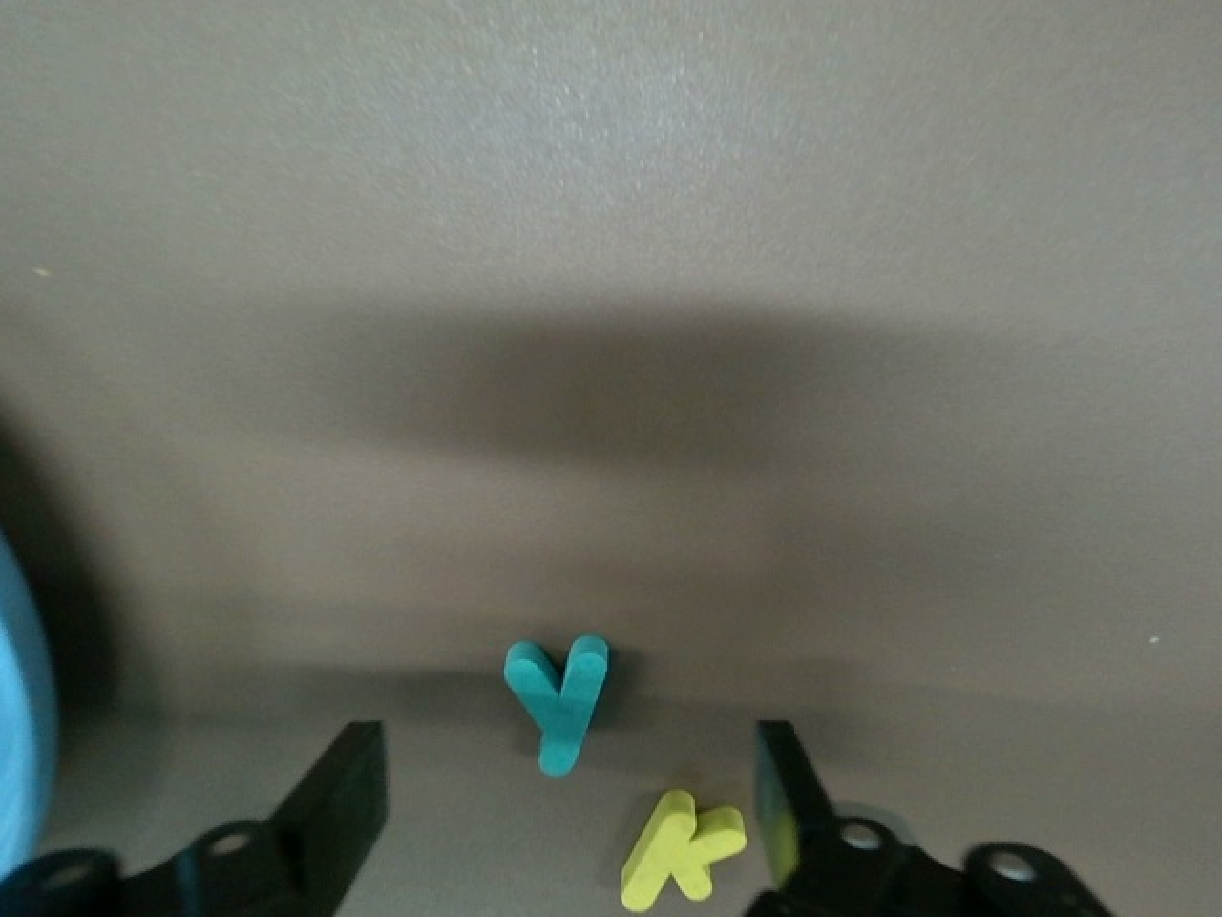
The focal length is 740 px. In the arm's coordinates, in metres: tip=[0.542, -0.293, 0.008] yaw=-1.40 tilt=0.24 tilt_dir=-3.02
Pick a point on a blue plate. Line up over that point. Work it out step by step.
Blue plate: pixel (27, 688)
Spot straight below the gripper: (573, 717)
Gap right in the image ~ -0.105 m
Gap up in the image ~ 0.026 m
Image right, in the arm's axes = (cos(yaw), sin(yaw)) = (cos(-1.40), sin(-1.40)) = (0.170, -0.985)
Image up, in the arm's axes = (-sin(yaw), cos(yaw)) = (0.985, 0.170)
Move = gap right * image right + gap up * image up = -0.105 * (0.170, -0.985) + 0.026 * (0.985, 0.170) = (0.008, 0.108) m
Goal = tip + move = (0.542, -0.293) + (0.008, 0.108) = (0.550, -0.185) m
Length of the move = sqrt(0.008**2 + 0.108**2) = 0.108 m
Lined up already (within 0.02 m)? 0.108 >= 0.02, so no
